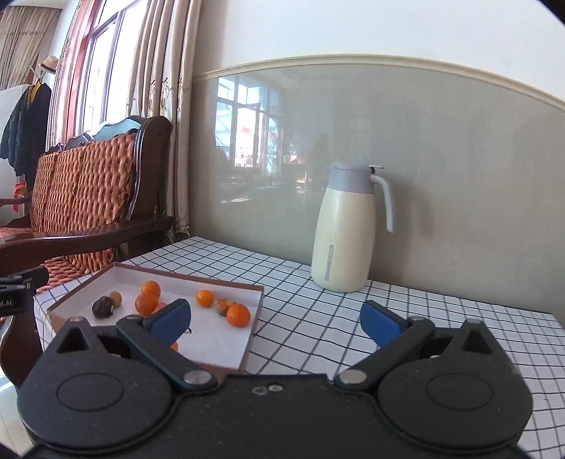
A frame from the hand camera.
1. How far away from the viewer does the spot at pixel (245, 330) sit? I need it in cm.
40.7cm.
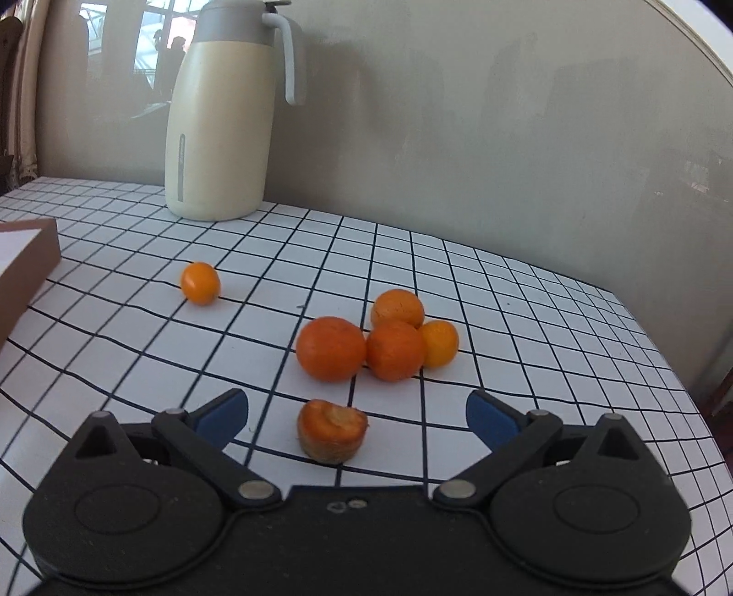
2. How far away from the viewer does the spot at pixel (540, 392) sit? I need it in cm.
24.3cm.
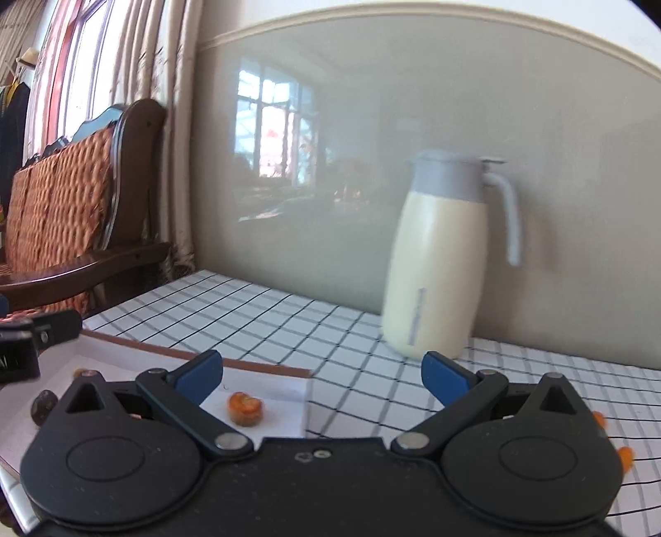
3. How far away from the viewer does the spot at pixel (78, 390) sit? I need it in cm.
6.4cm.
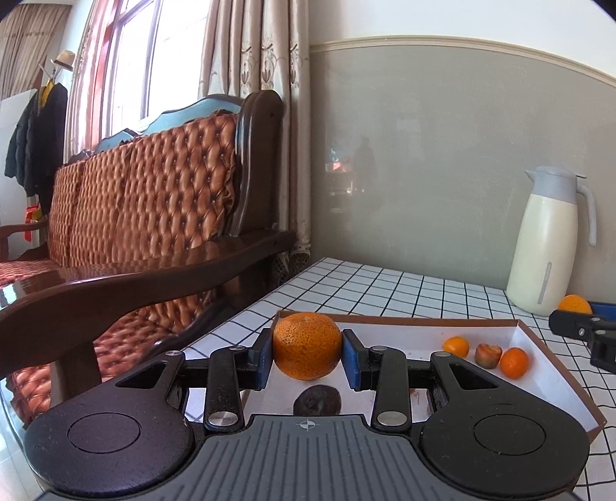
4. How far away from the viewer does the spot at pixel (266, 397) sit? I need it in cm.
25.6cm.
